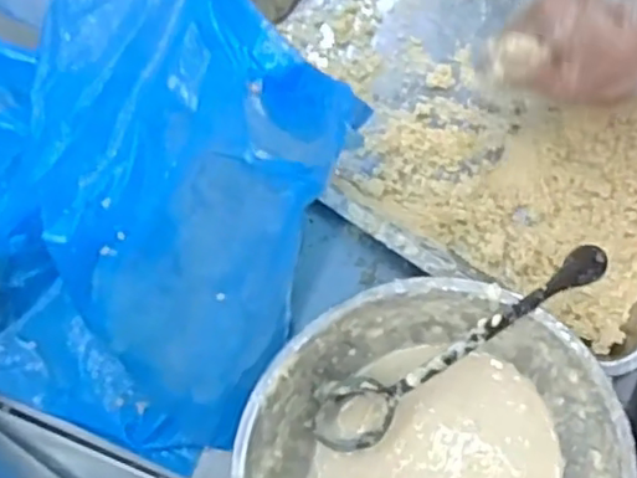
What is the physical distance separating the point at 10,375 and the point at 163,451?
0.114 meters

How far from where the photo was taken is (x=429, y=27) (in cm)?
56.6

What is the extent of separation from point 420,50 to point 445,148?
0.270ft

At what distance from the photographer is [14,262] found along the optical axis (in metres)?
0.551

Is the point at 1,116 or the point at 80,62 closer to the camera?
the point at 80,62

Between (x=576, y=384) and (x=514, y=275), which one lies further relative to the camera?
(x=514, y=275)

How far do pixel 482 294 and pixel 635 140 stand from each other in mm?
173

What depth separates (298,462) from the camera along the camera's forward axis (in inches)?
19.68

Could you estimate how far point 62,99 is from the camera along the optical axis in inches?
18.43

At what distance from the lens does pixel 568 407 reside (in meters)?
0.456

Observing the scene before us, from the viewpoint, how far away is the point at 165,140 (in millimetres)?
487

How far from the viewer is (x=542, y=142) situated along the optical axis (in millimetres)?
519

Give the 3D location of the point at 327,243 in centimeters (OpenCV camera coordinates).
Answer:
(0.8, 0.4, 54.7)

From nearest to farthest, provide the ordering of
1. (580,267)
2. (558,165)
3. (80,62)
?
(580,267)
(80,62)
(558,165)

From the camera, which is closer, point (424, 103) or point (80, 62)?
point (80, 62)

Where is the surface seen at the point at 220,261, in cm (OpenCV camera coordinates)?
(-6.1, 1.5, 51.1)

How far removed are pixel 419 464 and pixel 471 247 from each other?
0.499 ft

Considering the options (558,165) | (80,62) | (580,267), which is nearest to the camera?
(580,267)

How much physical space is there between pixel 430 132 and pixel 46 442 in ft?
1.114

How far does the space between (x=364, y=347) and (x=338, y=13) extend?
25.7 cm

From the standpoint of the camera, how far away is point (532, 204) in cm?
51.0

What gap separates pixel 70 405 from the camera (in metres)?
0.540

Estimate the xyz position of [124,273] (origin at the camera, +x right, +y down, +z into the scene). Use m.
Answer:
(-0.116, 0.022, 0.495)
